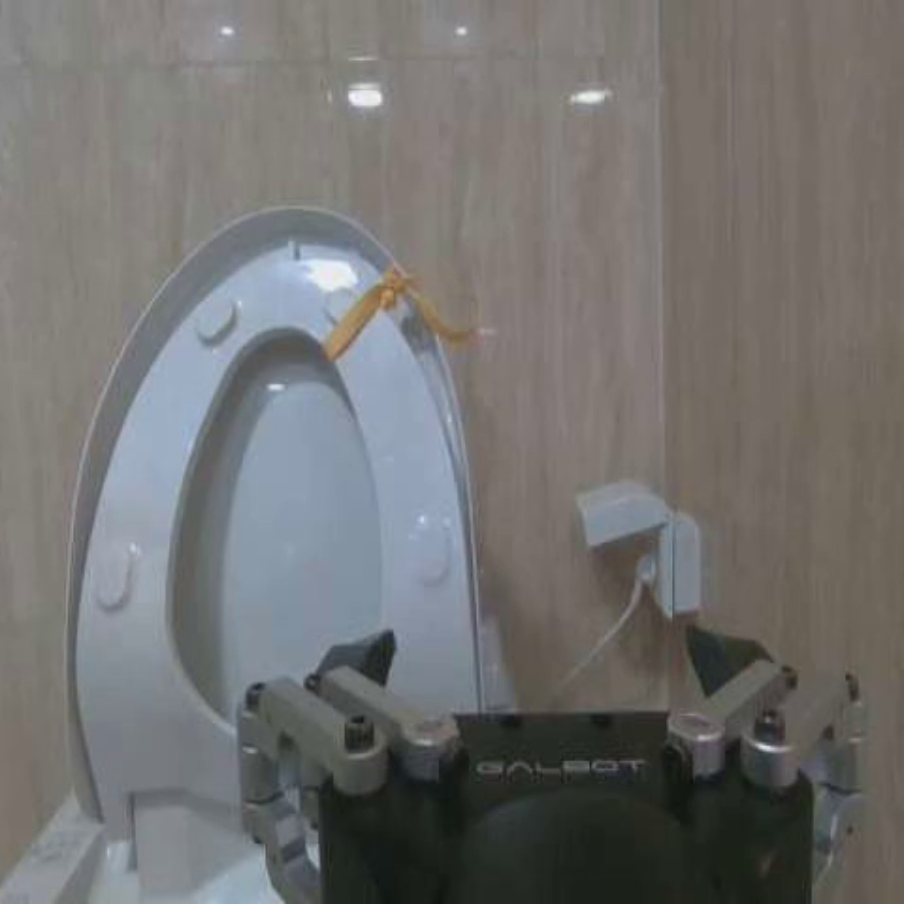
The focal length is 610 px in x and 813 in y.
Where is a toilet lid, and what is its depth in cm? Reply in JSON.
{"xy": [274, 490], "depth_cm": 62.6}
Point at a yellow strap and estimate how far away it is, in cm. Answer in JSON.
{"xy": [394, 283], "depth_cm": 60.5}
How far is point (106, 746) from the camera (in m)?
0.569
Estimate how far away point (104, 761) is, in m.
0.572
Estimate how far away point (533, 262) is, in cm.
91.3
